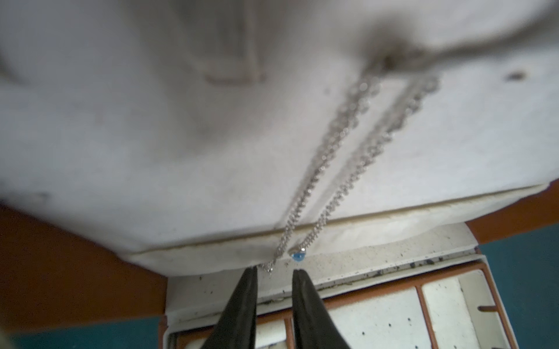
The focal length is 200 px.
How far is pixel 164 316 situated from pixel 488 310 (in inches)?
8.42

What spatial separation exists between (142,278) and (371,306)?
13.0 cm

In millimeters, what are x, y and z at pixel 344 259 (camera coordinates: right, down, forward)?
(44, 55, 127)

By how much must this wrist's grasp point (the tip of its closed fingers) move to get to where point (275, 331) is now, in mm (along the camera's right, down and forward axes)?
(0, 36, 15)

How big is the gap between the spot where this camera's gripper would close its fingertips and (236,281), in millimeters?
33

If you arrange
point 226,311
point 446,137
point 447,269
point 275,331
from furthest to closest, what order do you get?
1. point 447,269
2. point 275,331
3. point 226,311
4. point 446,137

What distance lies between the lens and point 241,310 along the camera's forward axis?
0.065 metres

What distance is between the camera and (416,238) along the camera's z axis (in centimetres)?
14.1

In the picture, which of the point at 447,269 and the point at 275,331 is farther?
the point at 447,269

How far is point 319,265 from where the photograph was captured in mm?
124

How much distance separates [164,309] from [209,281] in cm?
2.6

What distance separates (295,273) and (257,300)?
0.140 feet

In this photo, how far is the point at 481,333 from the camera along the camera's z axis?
5.40 inches

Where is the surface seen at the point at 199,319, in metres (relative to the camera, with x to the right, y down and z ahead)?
(-0.042, 0.078, 0.108)

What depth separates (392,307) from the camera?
124mm

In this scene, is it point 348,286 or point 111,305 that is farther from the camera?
point 348,286

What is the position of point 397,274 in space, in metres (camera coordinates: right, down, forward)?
(0.081, 0.066, 0.131)

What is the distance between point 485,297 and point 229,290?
179 mm

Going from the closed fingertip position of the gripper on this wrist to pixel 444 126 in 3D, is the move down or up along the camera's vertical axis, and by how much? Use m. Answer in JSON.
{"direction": "up", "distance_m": 0.060}

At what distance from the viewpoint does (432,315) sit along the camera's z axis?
0.129 metres

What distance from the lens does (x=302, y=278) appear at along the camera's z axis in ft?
0.272

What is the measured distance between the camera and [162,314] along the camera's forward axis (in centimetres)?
10.3

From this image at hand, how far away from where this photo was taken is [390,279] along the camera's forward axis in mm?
127

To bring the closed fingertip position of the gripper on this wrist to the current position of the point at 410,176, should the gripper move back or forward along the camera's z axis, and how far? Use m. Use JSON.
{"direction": "back", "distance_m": 0.035}

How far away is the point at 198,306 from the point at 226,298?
16 mm

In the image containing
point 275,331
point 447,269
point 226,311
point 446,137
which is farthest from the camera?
point 447,269
